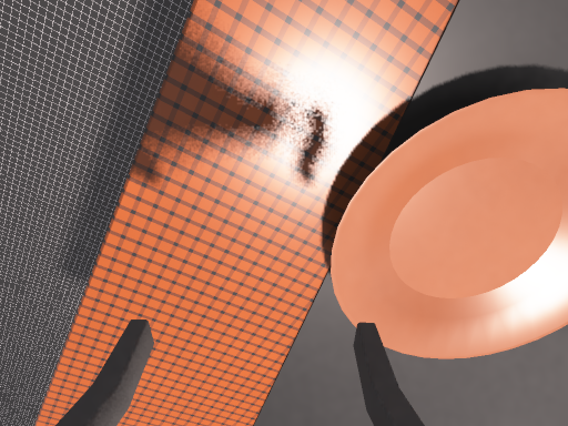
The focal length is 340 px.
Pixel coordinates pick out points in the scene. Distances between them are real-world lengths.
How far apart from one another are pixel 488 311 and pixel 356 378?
0.121m

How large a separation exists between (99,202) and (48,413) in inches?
39.98

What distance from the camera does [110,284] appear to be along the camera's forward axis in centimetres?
23.7

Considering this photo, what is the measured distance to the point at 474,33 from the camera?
163mm

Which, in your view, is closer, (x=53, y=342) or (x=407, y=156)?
(x=407, y=156)

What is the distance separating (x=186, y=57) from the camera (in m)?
0.166

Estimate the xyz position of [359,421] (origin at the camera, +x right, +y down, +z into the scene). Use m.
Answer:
(0.072, 0.198, 0.327)

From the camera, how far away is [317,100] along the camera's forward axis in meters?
0.178

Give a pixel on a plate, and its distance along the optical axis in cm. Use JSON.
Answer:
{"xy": [464, 232], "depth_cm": 21.5}

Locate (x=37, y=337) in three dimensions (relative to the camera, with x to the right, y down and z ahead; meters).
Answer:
(-1.103, 0.558, 1.538)

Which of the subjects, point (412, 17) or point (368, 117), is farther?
point (368, 117)

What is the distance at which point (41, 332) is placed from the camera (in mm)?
1521

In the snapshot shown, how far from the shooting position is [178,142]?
187 mm

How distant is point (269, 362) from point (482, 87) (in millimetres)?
243

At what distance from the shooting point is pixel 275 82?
0.173 metres

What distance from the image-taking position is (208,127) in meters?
0.184

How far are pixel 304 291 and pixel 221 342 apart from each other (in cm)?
8.2

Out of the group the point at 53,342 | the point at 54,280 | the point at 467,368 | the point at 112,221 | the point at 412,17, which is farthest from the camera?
the point at 53,342
